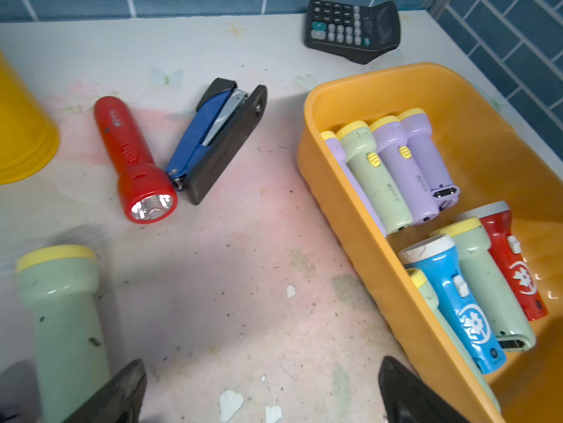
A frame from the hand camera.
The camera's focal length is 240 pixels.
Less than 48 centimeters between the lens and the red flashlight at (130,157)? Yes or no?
yes
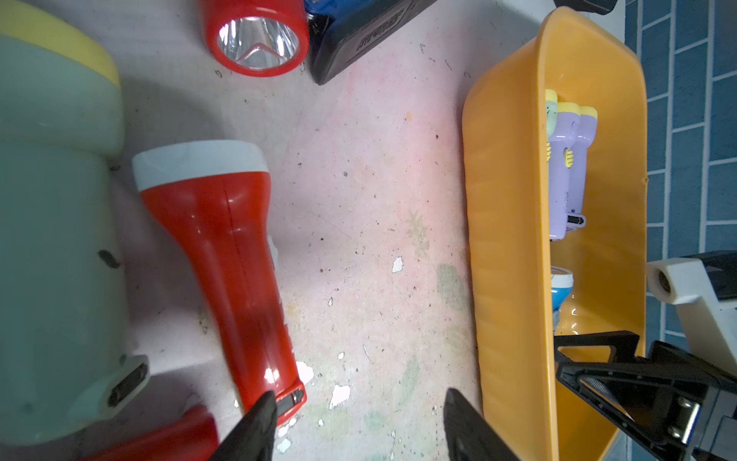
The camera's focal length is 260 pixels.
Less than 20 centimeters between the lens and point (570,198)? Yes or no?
no
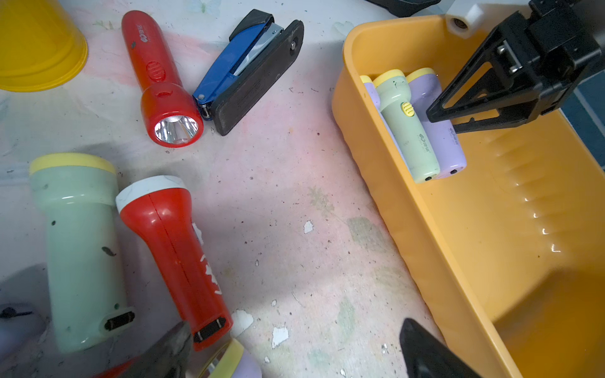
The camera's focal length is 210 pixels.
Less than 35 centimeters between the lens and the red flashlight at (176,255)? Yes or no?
yes
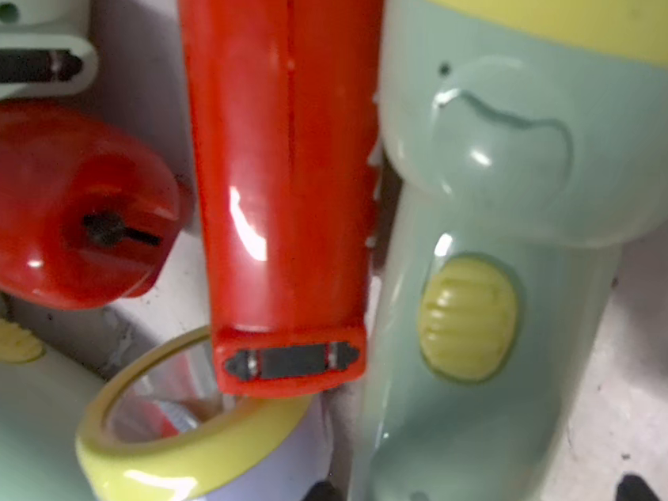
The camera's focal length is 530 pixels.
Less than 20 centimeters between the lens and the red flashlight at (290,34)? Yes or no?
yes
